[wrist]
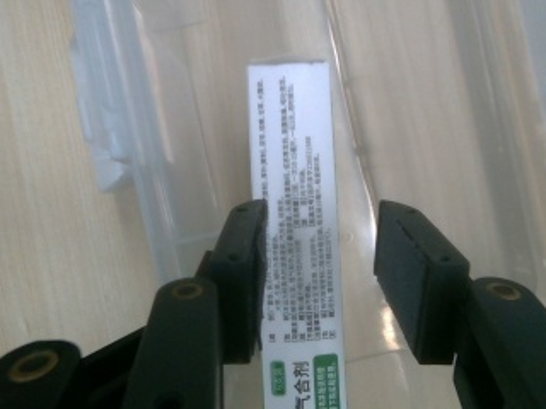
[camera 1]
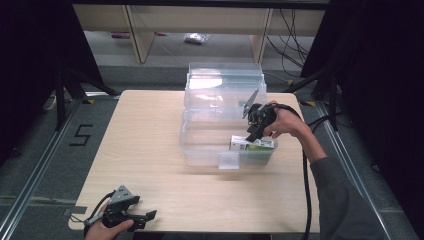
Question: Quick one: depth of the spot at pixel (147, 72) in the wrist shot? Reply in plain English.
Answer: The depth is 220 millimetres.

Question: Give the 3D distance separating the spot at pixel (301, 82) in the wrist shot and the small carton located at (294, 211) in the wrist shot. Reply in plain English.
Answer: They're about 42 millimetres apart.

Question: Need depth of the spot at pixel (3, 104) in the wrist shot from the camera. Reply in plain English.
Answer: Approximately 222 millimetres.

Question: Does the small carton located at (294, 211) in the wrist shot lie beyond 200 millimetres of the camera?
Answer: No

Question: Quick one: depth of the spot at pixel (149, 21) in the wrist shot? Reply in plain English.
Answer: I'd say 220 millimetres.

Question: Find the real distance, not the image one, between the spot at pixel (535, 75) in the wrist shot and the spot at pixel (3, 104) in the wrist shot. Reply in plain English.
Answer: Roughly 316 millimetres.

